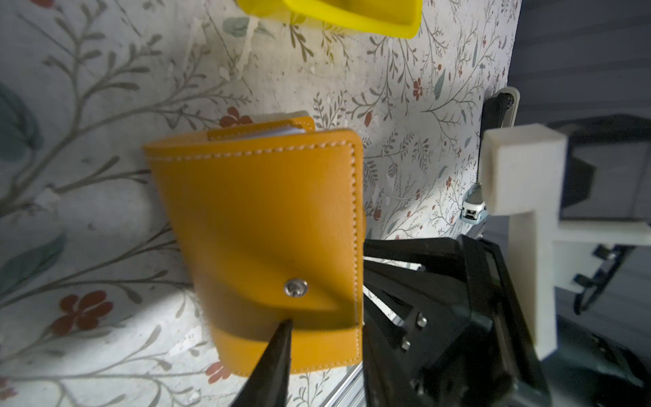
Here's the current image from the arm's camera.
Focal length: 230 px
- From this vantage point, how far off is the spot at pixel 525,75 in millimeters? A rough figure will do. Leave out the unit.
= 457
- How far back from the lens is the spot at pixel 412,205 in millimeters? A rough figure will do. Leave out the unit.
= 260
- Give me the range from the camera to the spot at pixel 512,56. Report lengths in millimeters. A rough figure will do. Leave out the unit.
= 464
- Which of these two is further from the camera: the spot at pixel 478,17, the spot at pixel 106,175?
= spot at pixel 478,17
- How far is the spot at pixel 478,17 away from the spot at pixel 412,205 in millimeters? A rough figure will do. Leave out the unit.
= 236
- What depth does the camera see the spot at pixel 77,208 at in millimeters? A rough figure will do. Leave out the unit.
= 75
